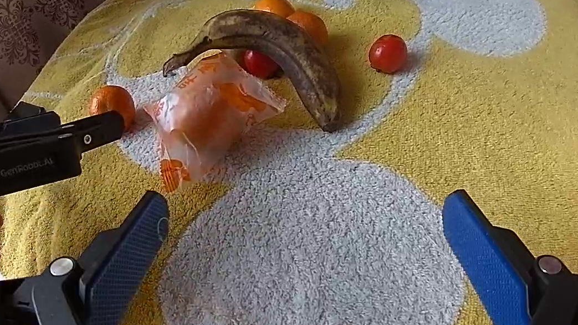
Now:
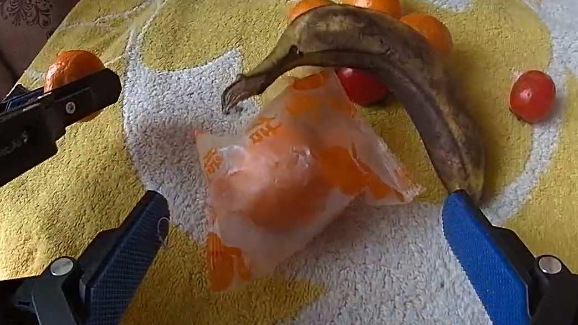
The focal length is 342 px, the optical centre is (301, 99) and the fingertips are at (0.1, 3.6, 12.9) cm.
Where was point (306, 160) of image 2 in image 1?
[211, 90]
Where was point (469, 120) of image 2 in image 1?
[322, 68]
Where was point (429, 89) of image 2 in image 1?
[293, 52]
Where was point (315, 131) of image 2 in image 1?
[215, 77]
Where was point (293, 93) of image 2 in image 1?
[203, 61]
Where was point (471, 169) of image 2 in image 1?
[324, 98]
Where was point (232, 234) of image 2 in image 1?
[175, 152]
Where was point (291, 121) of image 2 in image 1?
[201, 74]
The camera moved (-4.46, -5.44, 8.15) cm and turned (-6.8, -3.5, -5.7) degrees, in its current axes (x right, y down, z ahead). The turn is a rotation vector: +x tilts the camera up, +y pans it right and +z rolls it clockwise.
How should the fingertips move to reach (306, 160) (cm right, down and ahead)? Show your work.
Same point in image 1: (211, 90)
Lens distortion: small
With the camera's turn undone = (211, 90) rotated by (6.8, 3.5, 5.7) degrees = (235, 42)
Parallax in y = 42 - 160 = -118 px
Pixels from centre = 42 - 99 = -57 px
Depth = (focal length * move down - pixels from centre * move ahead) / parallax = (342 * (-5.44) - (-57) * 8.15) / (-118) = (-1860.48 - (-464.55)) / (-118) = -1395.93 / (-118) = 11.8 cm
Right of the camera = (x - centre x) * depth / focal length = (306 - 301) * 11.8 / 342 = 0.2 cm
Down from the camera = (y - centre y) * depth / focal length = (160 - 99) * 11.8 / 342 = 2.1 cm
From the fingertips = (right, down, depth) - fingertips = (0.2, 2.1, 11.8) - (0.1, 3.6, 12.9) = (0.1, -1.5, -1.1) cm
Is that point where the fingertips would close? maybe
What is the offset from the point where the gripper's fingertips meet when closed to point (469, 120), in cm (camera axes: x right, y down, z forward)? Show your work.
Same point in image 1: (322, 68)
Lens distortion: too large to triangulate
Depth ~ 14.0 cm
Right of the camera ~ 7.5 cm
Down from the camera ~ 1.0 cm
From the fingertips = (right, down, depth) - fingertips = (7.5, 1.0, 14.0) - (0.1, 3.6, 12.9) = (7.4, -2.6, 1.1) cm
Is that point where the fingertips would close? no
